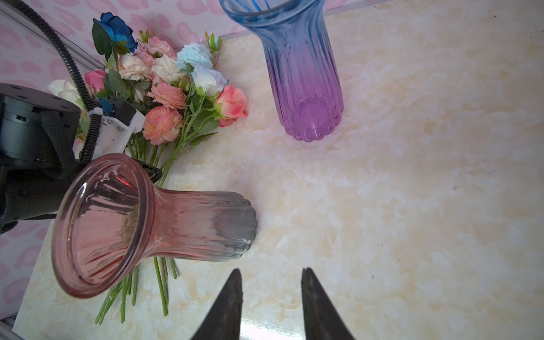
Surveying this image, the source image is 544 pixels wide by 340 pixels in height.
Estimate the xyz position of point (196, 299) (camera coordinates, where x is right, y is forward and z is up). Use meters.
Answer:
(-0.126, 0.325, -0.207)

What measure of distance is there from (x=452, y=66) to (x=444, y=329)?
335 millimetres

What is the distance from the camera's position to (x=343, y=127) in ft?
1.042

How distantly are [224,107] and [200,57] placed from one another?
0.124 m

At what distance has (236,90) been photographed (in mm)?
347

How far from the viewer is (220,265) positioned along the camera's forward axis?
1.074 feet

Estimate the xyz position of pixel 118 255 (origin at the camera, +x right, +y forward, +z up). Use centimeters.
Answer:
(-13.0, 16.3, -6.8)

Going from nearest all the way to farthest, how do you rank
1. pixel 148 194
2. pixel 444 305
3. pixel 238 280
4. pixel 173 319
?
1. pixel 238 280
2. pixel 148 194
3. pixel 444 305
4. pixel 173 319

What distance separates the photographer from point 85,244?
16.2 cm

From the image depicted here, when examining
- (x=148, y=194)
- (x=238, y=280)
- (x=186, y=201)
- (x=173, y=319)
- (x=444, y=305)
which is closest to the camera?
(x=238, y=280)

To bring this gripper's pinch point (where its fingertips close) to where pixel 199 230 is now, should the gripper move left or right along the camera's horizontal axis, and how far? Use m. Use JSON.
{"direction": "left", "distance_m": 0.077}

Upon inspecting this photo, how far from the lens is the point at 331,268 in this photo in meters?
0.272

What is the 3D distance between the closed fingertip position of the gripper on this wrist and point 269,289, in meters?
0.231

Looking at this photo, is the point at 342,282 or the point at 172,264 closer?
the point at 342,282

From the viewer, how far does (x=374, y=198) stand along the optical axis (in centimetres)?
27.6

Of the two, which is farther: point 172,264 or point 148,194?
point 172,264

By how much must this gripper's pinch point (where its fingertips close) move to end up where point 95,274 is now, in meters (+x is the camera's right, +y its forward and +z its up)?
(-0.132, 0.050, -0.023)

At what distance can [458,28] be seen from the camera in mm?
298

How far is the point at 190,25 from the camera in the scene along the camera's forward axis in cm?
48.5

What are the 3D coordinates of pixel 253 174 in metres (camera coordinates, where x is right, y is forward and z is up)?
(-0.031, 0.351, -0.007)

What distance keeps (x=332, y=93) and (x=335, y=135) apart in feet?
0.284

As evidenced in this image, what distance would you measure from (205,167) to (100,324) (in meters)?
0.324

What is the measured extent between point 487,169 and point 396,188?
0.105 m

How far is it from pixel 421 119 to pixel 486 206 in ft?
0.428

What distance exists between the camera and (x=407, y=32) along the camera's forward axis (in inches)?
12.71

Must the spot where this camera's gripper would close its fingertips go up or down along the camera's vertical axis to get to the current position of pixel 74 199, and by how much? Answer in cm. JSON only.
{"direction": "up", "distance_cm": 2.8}

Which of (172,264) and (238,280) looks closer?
(238,280)
